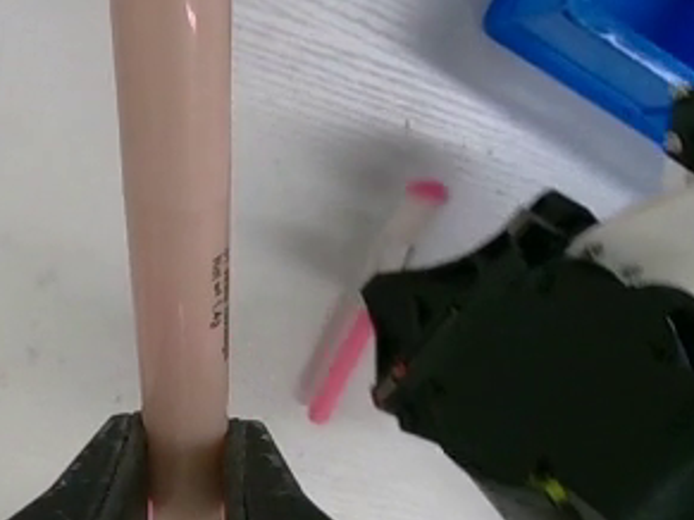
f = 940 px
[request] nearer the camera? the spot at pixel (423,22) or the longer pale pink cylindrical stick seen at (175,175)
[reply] The longer pale pink cylindrical stick seen at (175,175)
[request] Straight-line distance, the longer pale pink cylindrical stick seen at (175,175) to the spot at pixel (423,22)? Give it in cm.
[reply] Around 34.2 centimetres
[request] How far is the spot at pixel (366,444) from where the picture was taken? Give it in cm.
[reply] Around 45.5 centimetres
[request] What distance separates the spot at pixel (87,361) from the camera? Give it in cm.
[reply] Around 40.8 centimetres
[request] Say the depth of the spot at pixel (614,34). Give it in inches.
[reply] Around 14.7 inches
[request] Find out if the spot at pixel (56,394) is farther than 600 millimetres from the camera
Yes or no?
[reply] No
